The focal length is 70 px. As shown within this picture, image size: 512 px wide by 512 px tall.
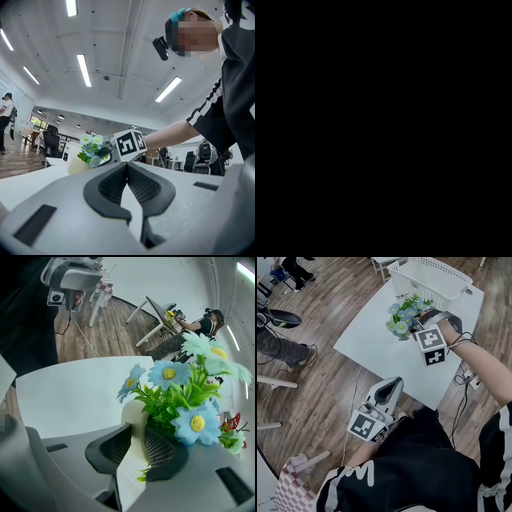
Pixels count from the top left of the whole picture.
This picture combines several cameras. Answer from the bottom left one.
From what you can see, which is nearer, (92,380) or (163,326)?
(92,380)

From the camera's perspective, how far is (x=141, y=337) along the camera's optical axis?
1659 mm

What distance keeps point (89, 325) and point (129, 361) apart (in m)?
1.340

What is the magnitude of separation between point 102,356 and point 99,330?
1.803 feet

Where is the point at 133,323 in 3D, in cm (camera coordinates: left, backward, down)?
(-11.5, -168.6, -165.0)

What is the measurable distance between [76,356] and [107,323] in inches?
37.44

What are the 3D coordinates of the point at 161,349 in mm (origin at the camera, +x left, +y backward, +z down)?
(-550, -1093, -590)

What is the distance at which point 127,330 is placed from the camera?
1486mm

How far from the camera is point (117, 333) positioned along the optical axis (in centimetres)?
131.5

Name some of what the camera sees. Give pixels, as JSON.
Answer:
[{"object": "cream pot", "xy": [131, 413]}]

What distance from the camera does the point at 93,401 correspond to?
231mm

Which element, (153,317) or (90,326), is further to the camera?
(153,317)

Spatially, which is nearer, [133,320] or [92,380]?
[92,380]

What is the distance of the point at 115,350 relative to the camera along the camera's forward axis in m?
1.206

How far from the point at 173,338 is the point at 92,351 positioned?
3.863 ft

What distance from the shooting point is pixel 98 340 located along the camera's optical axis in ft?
3.581

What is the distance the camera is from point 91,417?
0.217 meters

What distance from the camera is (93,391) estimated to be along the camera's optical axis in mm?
237
